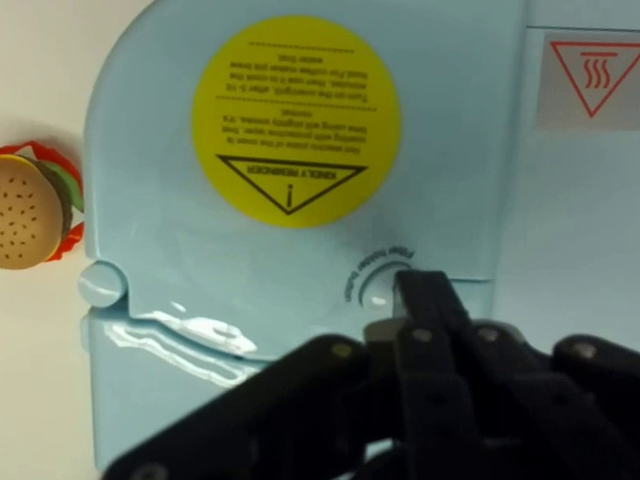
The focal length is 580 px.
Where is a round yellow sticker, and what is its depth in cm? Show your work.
Position in the image: (296, 110)
Endpoints: (296, 16), (296, 227)
Size in pixels = 227 − 16 = 211 px
Actual size ≈ 6.5 cm
Depth = focal length × actual size / size in pixels = 580 × 6.5 / 211 = 17.9 cm
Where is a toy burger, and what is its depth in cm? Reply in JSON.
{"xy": [14, 203], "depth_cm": 34.0}
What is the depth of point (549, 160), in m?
0.19
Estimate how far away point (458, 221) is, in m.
0.19
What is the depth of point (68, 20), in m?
0.37
